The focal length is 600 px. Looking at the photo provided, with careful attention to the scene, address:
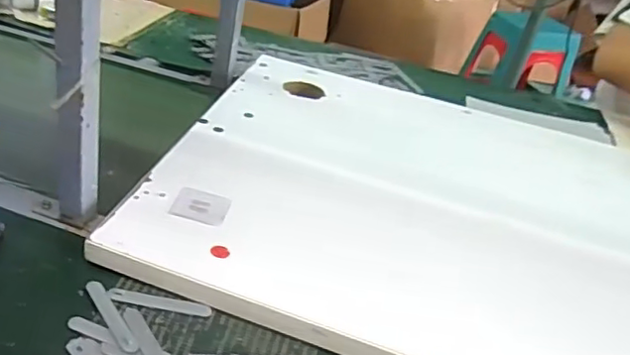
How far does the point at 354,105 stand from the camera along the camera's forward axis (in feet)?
3.141

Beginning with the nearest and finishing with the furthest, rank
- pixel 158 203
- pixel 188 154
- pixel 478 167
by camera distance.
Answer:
pixel 158 203, pixel 188 154, pixel 478 167

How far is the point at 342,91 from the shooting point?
0.984 meters

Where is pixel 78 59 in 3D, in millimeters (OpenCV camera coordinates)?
(-209, -104, 507)

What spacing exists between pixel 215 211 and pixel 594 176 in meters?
0.592

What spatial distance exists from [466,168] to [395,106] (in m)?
0.138

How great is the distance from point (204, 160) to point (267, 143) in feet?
0.371

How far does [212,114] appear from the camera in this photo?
816 millimetres

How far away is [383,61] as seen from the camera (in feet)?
3.973

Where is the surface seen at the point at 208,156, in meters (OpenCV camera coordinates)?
(-0.139, -0.027, 0.757)

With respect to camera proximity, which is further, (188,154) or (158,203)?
(188,154)

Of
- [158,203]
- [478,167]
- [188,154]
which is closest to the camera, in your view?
[158,203]

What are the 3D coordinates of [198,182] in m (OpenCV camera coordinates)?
(-0.143, 0.006, 0.713)

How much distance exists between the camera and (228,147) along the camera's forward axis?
78.6 centimetres

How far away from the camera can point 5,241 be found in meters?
0.544

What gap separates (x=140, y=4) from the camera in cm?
126.7

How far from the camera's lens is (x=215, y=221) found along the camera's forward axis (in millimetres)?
618

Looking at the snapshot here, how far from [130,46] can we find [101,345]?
705 millimetres

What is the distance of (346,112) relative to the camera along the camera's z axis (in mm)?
942

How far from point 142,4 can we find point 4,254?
869 millimetres

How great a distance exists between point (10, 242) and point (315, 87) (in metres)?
0.550

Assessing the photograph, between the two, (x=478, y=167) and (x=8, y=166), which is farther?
(x=478, y=167)
